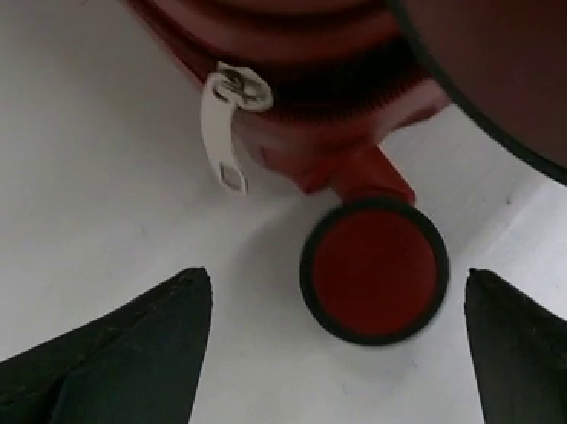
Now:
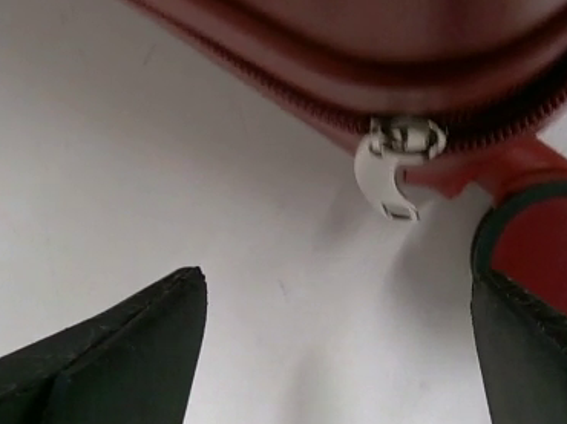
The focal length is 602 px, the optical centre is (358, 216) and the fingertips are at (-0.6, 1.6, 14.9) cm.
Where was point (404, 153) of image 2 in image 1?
[240, 99]
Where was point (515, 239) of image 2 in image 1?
[341, 236]
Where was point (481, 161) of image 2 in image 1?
[330, 155]
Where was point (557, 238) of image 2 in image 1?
[375, 243]
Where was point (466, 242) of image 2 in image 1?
[305, 234]
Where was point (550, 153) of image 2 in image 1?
[397, 177]
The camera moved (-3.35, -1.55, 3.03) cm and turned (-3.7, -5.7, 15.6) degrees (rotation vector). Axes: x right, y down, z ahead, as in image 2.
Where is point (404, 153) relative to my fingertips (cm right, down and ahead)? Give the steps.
Match in image 1: (240, 99)
Lens distortion: small
Corrected for the turn = (240, 99) rotated by (3.7, 5.7, -15.6) degrees = (267, 89)
Disparity in x = 267 - 404 = -137 px
Pixels from centre = 267 - 358 = -91 px
Depth = (focal length · move right - pixels from centre · move ahead) / disparity = (602 · (-3.35) - (-91) · 3.03) / (-137) = (-2016.7 - (-275.73)) / (-137) = -1740.97 / (-137) = 12.7 cm
Right of the camera = (x - centre x) · depth / focal length = (404 - 358) · 12.7 / 602 = 1.0 cm
Down from the camera = (y - centre y) · depth / focal length = (153 - 216) · 12.7 / 602 = -1.3 cm
Offset = (right, down, depth) - fingertips = (1.0, -1.3, 12.7) - (-0.6, 1.6, 14.9) = (1.6, -2.9, -2.2) cm
Is that point where the fingertips would close? no
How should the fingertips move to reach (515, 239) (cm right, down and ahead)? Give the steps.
Match in image 1: (341, 236)
Lens distortion: small
Corrected for the turn = (341, 236) rotated by (3.7, 5.7, -15.6) degrees = (401, 193)
Disparity in x = 401 - 515 = -114 px
Pixels from centre = 401 - 358 = 43 px
Depth = (focal length · move right - pixels from centre · move ahead) / disparity = (602 · (-3.35) - 43 · 3.03) / (-114) = (-2016.7 - 130.29) / (-114) = -2146.99 / (-114) = 18.8 cm
Right of the camera = (x - centre x) · depth / focal length = (515 - 358) · 18.8 / 602 = 4.9 cm
Down from the camera = (y - centre y) · depth / focal length = (239 - 216) · 18.8 / 602 = 0.7 cm
Offset = (right, down, depth) - fingertips = (4.9, 0.7, 18.8) - (-0.6, 1.6, 14.9) = (5.5, -0.9, 3.9) cm
Is that point where the fingertips would close? no
